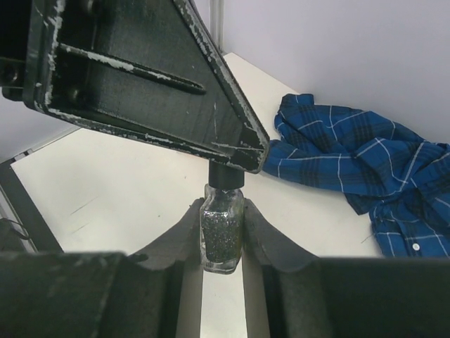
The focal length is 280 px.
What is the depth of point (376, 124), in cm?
58.6
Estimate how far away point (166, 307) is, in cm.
5.7
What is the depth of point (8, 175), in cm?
59.9
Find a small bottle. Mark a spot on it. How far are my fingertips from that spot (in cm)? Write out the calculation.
Where the fingertips would meet: at (223, 204), depth ≈ 14.9 cm
Small bottle: at (222, 208), depth ≈ 10.7 cm
Ahead = object depth - fingertip depth = 10.7 - 14.9 = -4.2 cm
Right of the fingertips ≈ 0.0 cm
Down from the fingertips ≈ -0.4 cm
Straight-line distance = sqrt(ahead^2 + right^2 + down^2) = sqrt((-4.2)^2 + 0.0^2 + (-0.4)^2) = 4.2 cm
